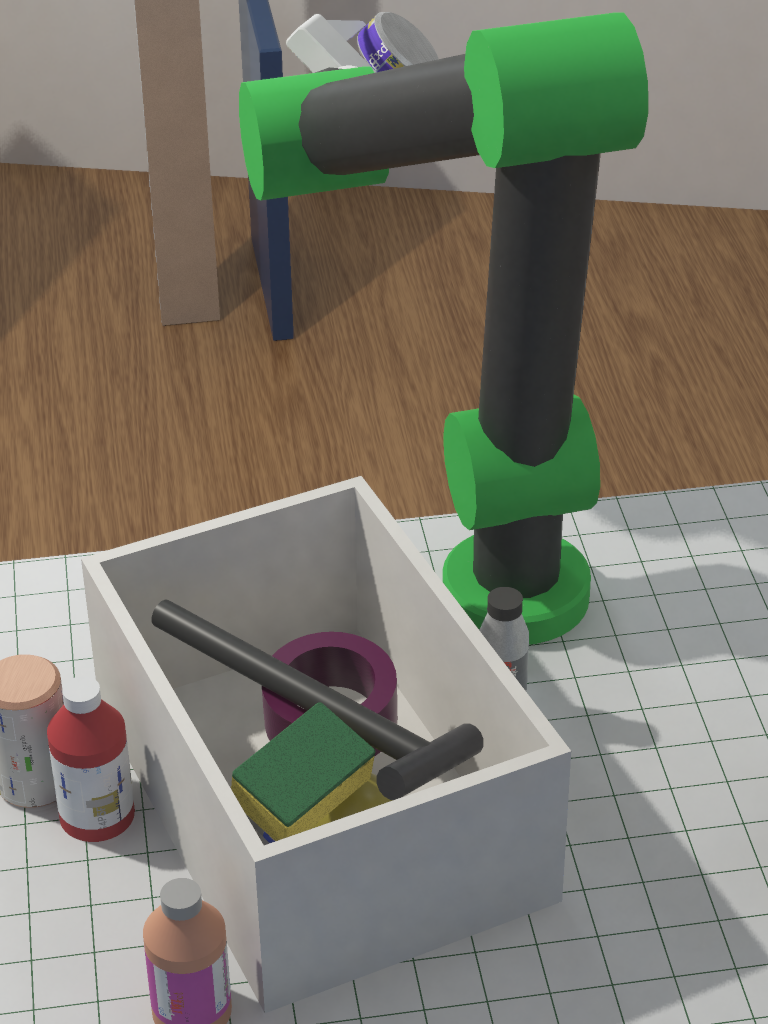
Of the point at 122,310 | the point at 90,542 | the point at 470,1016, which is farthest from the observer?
the point at 122,310

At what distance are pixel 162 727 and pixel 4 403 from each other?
7.491 feet

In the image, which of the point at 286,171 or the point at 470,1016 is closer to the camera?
the point at 470,1016

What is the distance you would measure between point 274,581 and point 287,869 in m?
0.399

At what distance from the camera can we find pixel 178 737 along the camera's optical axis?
1716 mm

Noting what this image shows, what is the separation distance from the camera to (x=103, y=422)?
3910mm

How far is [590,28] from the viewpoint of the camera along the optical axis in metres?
1.667

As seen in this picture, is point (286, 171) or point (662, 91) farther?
point (662, 91)

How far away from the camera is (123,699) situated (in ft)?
6.133

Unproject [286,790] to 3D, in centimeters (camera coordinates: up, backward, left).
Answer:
(-21.3, -169.6, 7.4)

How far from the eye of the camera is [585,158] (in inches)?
67.20

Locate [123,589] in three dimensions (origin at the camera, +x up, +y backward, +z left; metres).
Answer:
(-0.066, -1.894, 0.222)

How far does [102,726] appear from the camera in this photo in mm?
1788

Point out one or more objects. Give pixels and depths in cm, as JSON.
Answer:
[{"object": "can", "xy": [27, 729], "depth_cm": 181.7}, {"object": "hammer", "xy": [309, 692], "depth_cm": 177.6}]

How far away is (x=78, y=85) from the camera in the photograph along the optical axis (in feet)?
14.728

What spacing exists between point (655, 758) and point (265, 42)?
2.140m

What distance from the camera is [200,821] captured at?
5.666 feet

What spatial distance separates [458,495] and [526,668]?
0.573ft
